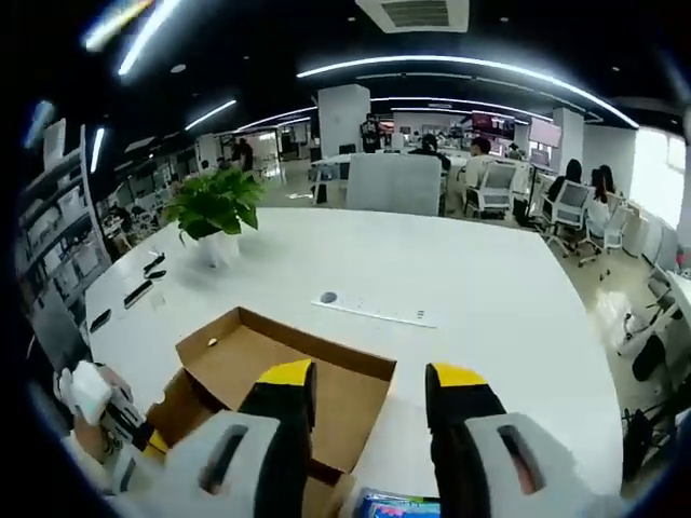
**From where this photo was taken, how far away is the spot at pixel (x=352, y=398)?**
26.1 cm

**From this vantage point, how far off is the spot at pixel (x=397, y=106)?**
453.6 cm

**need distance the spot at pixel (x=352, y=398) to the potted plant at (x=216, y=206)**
62.9 cm

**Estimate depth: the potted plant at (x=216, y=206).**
56.2 cm

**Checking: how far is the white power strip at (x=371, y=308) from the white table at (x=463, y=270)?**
29.0 cm

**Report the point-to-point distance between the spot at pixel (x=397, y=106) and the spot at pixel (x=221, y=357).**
591.6 cm

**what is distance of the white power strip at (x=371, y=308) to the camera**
49.3 cm

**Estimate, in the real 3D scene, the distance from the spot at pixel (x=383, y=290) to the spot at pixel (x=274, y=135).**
580.5 cm

